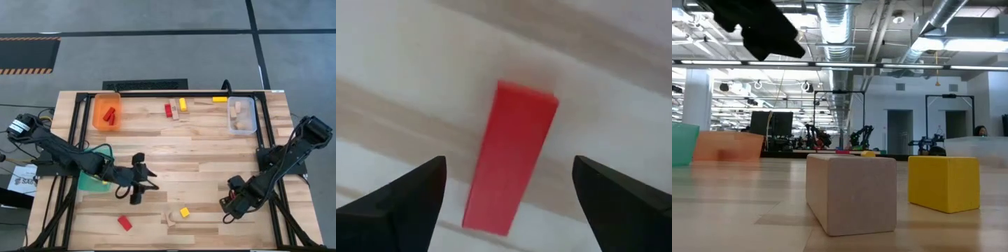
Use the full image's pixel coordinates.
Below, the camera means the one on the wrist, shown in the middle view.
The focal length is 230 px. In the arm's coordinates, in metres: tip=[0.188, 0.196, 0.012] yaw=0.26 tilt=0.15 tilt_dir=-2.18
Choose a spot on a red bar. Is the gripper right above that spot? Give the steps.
Red bar: at (509, 165)
Where the gripper would land: (511, 152)
Offset right in the image ≈ -0.001 m
Offset up in the image ≈ -0.008 m
Image right, in the arm's axes = (cos(yaw), sin(yaw)) = (cos(0.26), sin(0.26)) = (0.966, 0.257)
Image up, in the arm's axes = (-sin(yaw), cos(yaw)) = (-0.257, 0.966)
Move = offset right × image right + offset up × image up = -0.001 × (0.966, 0.257) + (-0.008) × (-0.257, 0.966) = (0.001, -0.008) m
New position = tip + move = (0.188, 0.196) + (0.001, -0.008) = (0.189, 0.188) m
Distance to move = √(0.001² + (-0.008)²) = 0.008 m
Lined up (within 0.02 m)? 0.008 < 0.02, so yes
